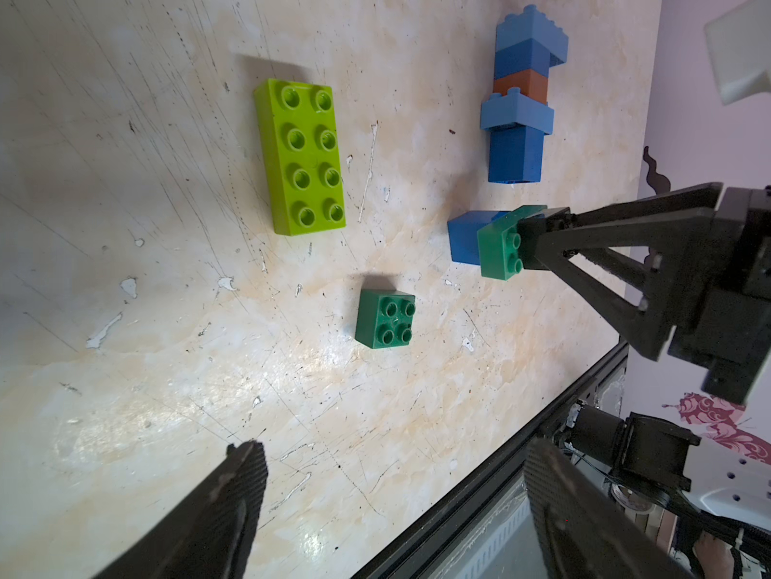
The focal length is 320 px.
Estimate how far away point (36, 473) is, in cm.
11.9
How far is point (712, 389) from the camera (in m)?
0.136
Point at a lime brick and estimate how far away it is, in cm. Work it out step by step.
Pixel: (296, 115)
Edge pixels: (264, 160), (338, 148)
Apparent size = √((338 - 264)² + (160 - 148)²) = 75 px
True size ≈ 3.5 cm
Depth = focal length · true size / apparent size = 320 · 3.5 / 75 = 14.9 cm
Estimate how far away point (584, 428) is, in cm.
44.8
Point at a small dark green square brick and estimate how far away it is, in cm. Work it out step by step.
Pixel: (386, 308)
Edge pixels: (358, 316), (411, 323)
Apparent size = √((411 - 358)² + (323 - 316)²) = 53 px
True size ≈ 3.5 cm
Depth = focal length · true size / apparent size = 320 · 3.5 / 53 = 21.1 cm
